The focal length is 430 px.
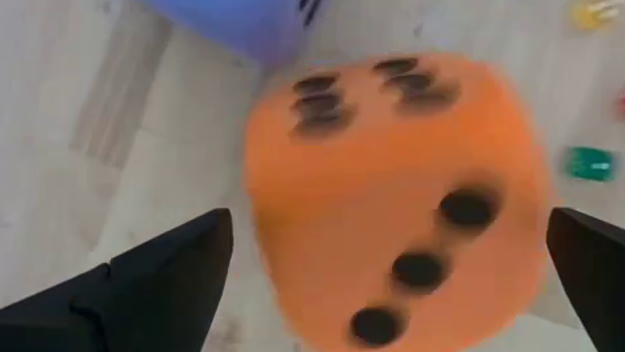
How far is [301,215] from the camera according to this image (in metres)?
0.115

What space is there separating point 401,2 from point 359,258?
12.5cm

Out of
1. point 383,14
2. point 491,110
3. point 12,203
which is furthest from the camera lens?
point 12,203

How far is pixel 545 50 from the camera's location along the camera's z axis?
0.609 feet

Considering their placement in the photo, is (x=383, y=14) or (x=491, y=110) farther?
(x=383, y=14)

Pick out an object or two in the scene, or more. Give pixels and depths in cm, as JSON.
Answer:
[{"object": "orange die", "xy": [397, 207], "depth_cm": 11.0}]

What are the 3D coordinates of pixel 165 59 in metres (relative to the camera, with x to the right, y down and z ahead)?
(-0.066, -0.053, 0.198)

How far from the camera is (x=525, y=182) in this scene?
0.108 meters

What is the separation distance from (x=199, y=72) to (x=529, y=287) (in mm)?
159

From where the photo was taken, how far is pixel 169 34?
0.196m

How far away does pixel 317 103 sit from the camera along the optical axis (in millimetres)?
134

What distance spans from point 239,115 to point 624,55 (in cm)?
18.0

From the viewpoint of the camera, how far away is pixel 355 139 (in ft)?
0.367

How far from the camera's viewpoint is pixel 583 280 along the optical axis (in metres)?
0.088

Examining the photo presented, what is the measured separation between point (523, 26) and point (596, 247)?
0.136m

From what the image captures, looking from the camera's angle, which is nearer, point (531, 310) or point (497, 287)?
point (497, 287)

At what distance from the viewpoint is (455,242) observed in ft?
0.375

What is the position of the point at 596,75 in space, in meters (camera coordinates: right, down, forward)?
(0.131, -0.046, 0.186)
